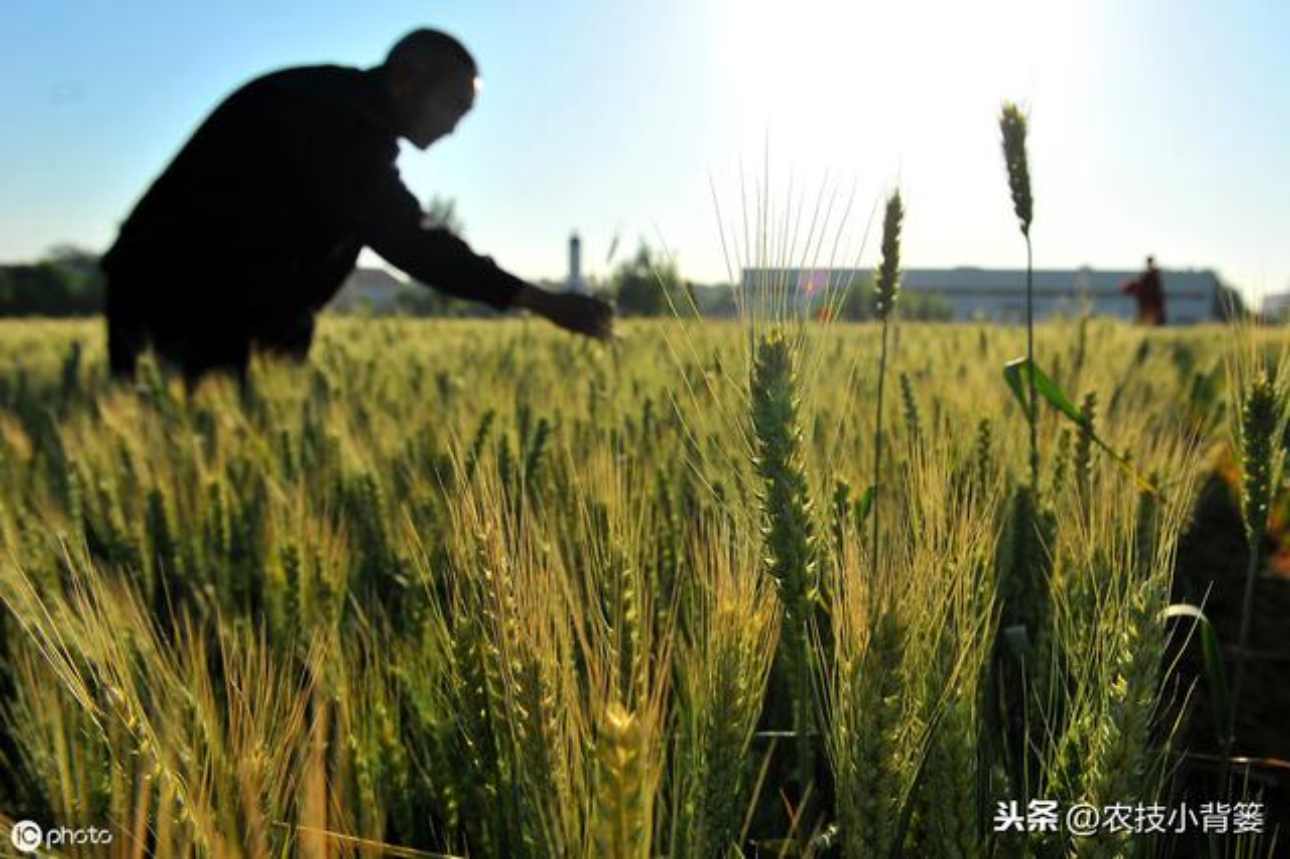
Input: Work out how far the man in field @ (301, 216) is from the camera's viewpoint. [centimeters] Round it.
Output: 231 cm
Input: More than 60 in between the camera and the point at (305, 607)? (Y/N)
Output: N
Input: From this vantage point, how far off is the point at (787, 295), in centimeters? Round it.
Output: 86 cm
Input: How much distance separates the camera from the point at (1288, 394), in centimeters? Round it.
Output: 98 cm
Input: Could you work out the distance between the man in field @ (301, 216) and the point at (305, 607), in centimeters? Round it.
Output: 144 cm
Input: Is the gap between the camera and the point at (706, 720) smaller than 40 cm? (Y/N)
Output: N
